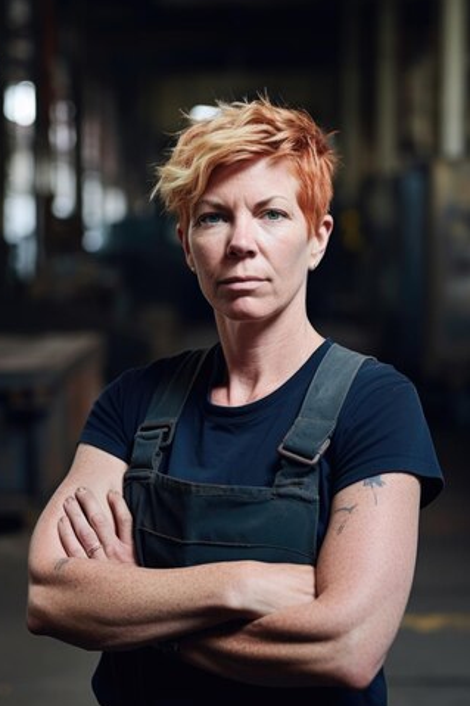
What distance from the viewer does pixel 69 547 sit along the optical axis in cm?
202

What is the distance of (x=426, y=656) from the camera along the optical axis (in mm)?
4910

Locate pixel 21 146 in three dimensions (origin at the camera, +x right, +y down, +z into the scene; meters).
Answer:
(-5.15, -4.97, 28.44)

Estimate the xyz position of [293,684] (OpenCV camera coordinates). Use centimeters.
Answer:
(9, 50, 177)

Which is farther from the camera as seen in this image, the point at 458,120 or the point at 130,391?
the point at 458,120

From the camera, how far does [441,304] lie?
10.6 m

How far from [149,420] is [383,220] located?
11.2 meters

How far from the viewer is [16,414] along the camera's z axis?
683 cm

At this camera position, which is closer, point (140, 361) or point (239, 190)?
point (239, 190)

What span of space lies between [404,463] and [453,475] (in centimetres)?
693

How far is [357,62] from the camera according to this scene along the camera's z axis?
2141 cm

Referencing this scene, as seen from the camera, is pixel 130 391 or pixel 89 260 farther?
pixel 89 260

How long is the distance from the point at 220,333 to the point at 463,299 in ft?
28.7

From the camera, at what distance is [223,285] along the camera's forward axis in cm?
191

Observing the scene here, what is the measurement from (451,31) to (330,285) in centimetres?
656

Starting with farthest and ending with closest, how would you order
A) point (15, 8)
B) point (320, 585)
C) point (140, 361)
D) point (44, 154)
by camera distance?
point (15, 8) > point (44, 154) > point (140, 361) > point (320, 585)

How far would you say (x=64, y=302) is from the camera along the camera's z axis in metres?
12.2

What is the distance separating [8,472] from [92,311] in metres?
5.32

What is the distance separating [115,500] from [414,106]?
24.2 metres

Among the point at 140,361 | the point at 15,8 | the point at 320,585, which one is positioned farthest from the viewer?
the point at 15,8

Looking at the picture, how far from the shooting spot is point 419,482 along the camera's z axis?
185 centimetres

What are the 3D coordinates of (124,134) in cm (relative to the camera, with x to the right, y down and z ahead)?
(-281, -554, 3000)

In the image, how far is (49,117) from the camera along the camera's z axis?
14301mm
